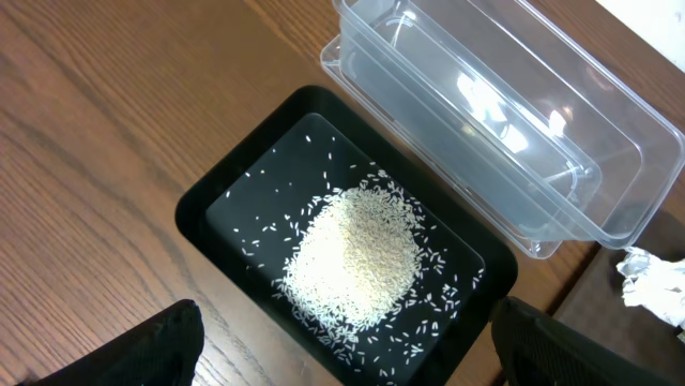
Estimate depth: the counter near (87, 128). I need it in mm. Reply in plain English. 338 millimetres.
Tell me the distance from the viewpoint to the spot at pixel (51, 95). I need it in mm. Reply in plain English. The spot at pixel (51, 95) sits about 341 millimetres away.
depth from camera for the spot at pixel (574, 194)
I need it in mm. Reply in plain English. I'd say 382 millimetres.
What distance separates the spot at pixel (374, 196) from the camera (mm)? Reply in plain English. Somewhere near 355 millimetres.
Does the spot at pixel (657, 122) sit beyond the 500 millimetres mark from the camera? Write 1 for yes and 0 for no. 0
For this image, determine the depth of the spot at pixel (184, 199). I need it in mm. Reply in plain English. 322 millimetres from the camera.
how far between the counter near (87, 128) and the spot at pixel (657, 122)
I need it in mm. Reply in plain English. I'd say 528 millimetres.
